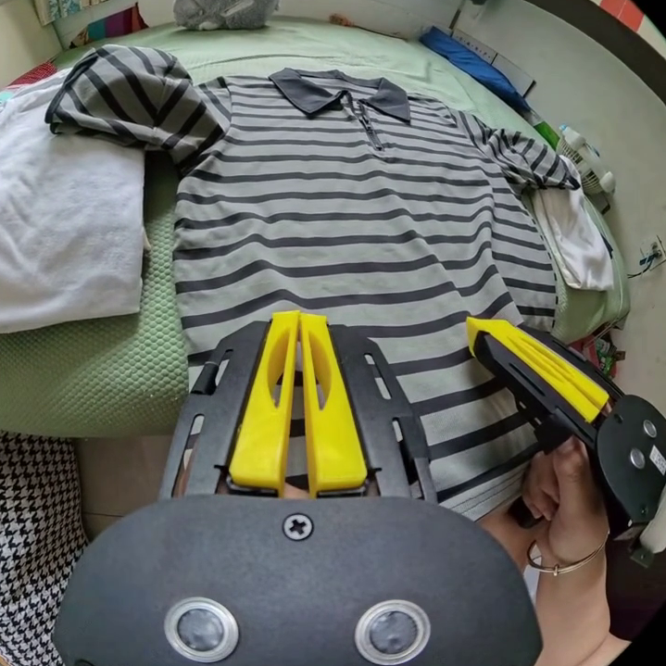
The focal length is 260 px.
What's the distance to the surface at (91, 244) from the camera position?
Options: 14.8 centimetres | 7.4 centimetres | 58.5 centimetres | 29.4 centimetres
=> 14.8 centimetres
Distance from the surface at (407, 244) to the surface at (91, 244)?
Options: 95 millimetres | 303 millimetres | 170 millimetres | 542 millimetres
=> 303 millimetres
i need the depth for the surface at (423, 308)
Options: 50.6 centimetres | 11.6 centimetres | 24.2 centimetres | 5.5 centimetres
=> 24.2 centimetres
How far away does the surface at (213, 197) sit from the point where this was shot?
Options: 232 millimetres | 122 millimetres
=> 232 millimetres
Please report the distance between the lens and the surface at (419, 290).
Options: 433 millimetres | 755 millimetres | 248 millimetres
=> 248 millimetres
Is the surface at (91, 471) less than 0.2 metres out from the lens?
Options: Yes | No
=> No
